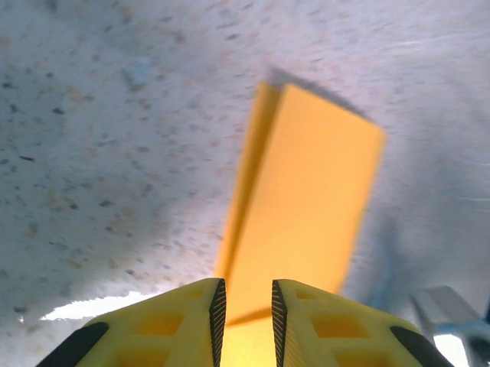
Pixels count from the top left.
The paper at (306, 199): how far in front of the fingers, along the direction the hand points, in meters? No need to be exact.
Roughly 0.07 m.
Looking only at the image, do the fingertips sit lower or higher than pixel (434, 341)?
Higher.
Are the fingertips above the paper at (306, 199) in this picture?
No.
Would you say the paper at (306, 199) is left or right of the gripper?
Right.
